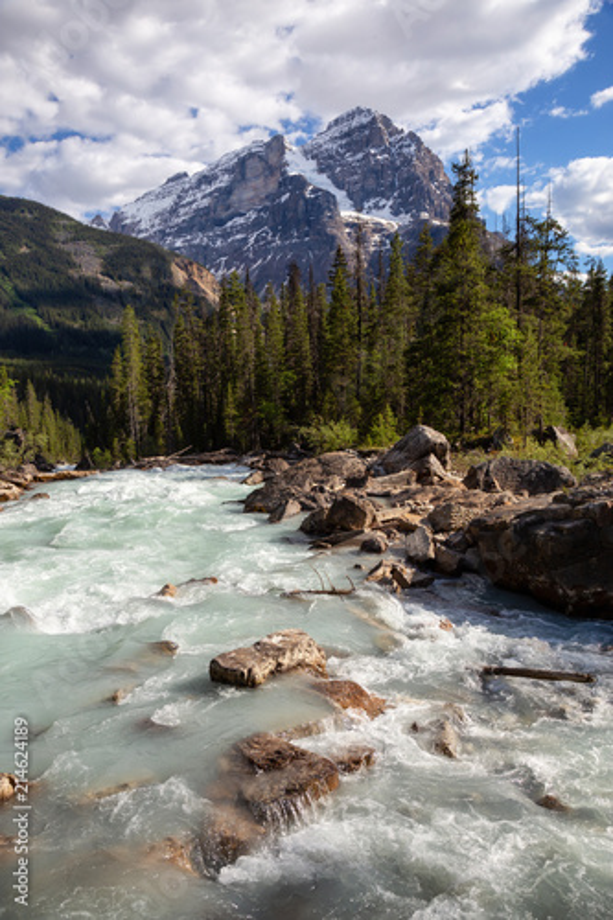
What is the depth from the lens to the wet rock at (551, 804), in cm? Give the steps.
Opposite edges: (538, 798), (570, 810)
Actual size across the line of sight ~ 28.9 cm
Size in pixels = sqrt((570 - 538)**2 + (810 - 798)**2) = 34 px
Focal length ~ 520 px
Distance = focal length * actual size / size in pixels = 520 * 28.9 / 34 = 442.0 cm
